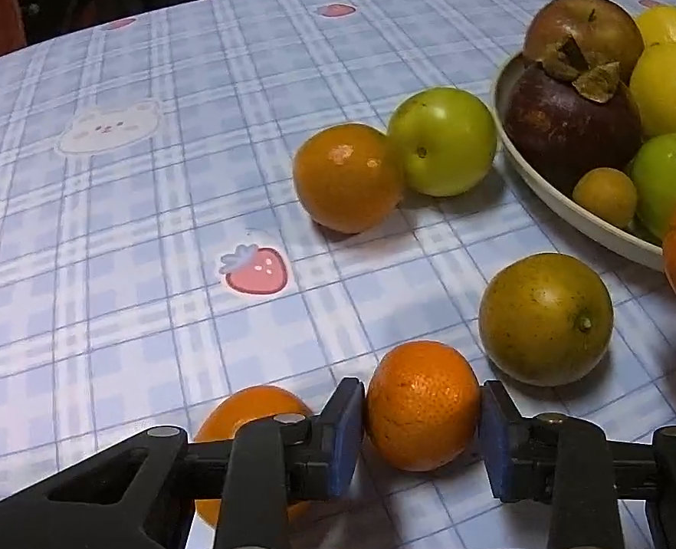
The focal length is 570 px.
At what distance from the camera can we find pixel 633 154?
0.681 feet

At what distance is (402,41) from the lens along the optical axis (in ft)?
1.142

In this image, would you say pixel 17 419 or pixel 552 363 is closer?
pixel 552 363

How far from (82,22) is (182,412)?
115.6 centimetres

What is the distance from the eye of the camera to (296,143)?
0.277m

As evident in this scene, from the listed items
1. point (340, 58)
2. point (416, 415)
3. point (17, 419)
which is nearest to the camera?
point (416, 415)

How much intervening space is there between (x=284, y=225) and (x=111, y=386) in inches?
3.81

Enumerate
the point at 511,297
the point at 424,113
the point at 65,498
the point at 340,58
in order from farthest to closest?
the point at 340,58 → the point at 424,113 → the point at 511,297 → the point at 65,498

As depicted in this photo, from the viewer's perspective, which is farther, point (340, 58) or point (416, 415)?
point (340, 58)

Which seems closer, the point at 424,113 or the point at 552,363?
the point at 552,363

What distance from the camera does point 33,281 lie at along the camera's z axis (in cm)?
23.0

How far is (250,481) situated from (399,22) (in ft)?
1.160

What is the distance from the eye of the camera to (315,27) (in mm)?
367

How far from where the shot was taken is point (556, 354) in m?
0.157

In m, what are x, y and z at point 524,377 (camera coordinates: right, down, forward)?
(0.056, 0.032, 0.167)

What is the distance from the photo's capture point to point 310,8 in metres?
0.392

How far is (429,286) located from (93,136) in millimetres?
210

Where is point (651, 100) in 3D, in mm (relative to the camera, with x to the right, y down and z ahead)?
(135, -76, 216)

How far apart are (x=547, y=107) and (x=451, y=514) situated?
0.501 feet

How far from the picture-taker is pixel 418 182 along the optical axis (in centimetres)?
22.8

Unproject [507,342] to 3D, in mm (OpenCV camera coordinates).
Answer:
(50, 20, 164)

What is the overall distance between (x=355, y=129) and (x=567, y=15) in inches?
4.98

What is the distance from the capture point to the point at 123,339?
207mm
